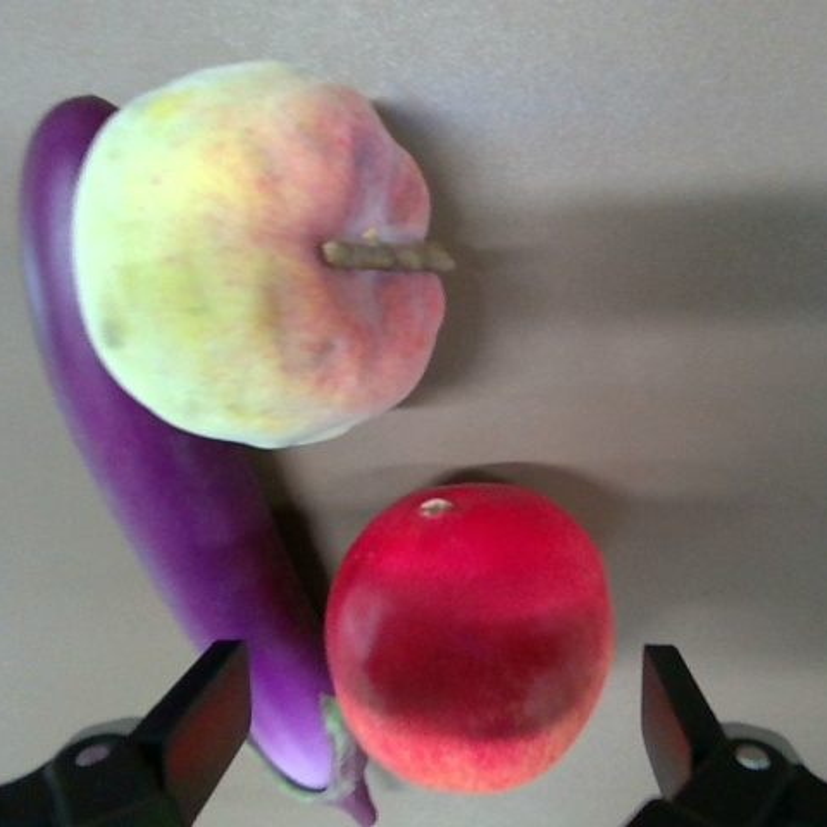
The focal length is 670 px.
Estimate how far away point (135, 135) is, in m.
0.118
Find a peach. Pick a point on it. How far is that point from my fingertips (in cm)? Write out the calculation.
Where the fingertips would meet: at (453, 658), depth ≈ 16.4 cm
Peach: at (219, 185), depth ≈ 11.4 cm
Forward = object depth − fingertip depth = 11.4 − 16.4 = -5.0 cm
Right of the fingertips ≈ -3.7 cm
Down from the fingertips ≈ -9.9 cm
Distance = √(forward² + right² + down²) = √((-5.0)² + (-3.7)² + (-9.9)²) = 11.7 cm
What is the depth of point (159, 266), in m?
0.117
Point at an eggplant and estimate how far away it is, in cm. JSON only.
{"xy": [185, 498], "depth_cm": 18.2}
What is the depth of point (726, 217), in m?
0.166
